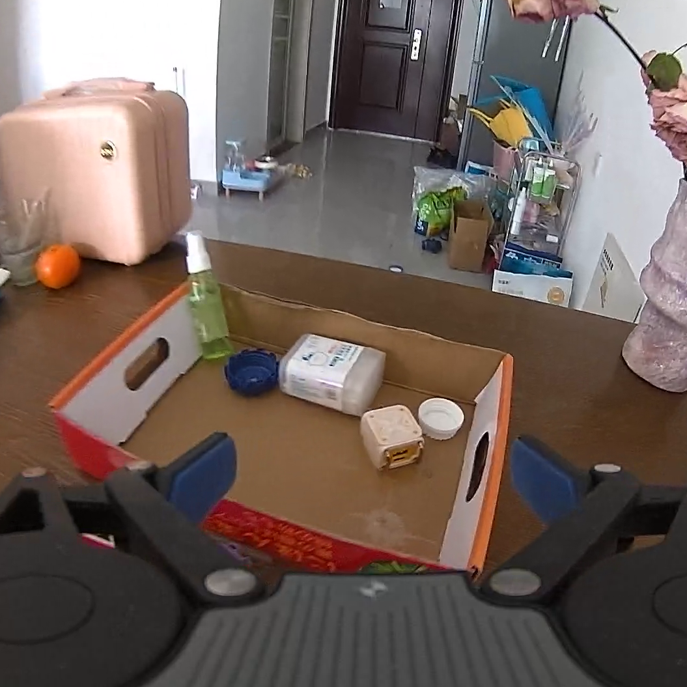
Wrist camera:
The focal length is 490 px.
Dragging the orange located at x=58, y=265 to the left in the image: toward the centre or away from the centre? away from the centre
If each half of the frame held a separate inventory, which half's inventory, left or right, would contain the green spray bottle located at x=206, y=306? left
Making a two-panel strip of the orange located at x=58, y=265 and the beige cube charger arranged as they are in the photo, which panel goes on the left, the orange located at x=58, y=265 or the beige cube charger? the orange
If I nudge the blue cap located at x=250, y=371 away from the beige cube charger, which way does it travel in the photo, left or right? left
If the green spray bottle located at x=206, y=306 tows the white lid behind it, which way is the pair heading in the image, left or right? left
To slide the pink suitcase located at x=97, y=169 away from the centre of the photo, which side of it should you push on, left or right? right
